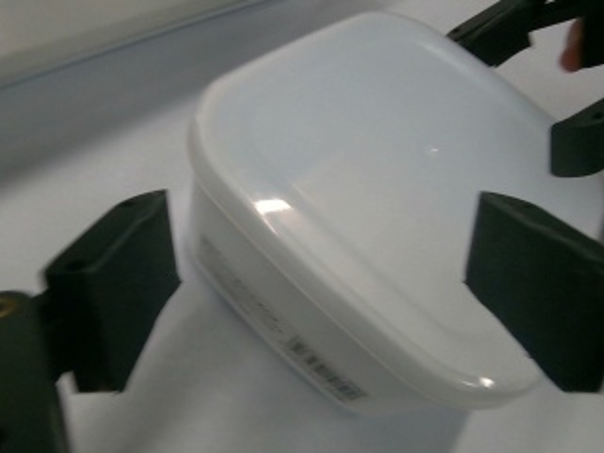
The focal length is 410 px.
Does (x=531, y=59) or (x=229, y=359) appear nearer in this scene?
(x=229, y=359)

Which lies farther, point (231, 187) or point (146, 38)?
point (146, 38)

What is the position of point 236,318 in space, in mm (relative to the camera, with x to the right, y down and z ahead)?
(-23, 33, 146)

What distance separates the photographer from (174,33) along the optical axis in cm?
21.4

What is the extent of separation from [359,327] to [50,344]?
6.5cm

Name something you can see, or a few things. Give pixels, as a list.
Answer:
- container (367, 170)

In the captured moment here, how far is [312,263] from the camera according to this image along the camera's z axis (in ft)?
0.327

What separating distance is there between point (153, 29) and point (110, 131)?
7.2cm

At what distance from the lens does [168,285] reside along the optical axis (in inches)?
4.08

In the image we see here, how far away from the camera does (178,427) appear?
0.402ft

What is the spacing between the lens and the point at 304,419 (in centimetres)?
13.7

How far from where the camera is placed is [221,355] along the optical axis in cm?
13.8

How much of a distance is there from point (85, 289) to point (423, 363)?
7.5 cm

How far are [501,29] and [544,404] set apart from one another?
18.1 centimetres

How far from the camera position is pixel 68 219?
0.144 metres

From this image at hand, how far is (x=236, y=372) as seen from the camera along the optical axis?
13.7 cm

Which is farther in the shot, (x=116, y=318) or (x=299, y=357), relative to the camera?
(x=299, y=357)

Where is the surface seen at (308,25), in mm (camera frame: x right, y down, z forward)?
(4, -129, 262)
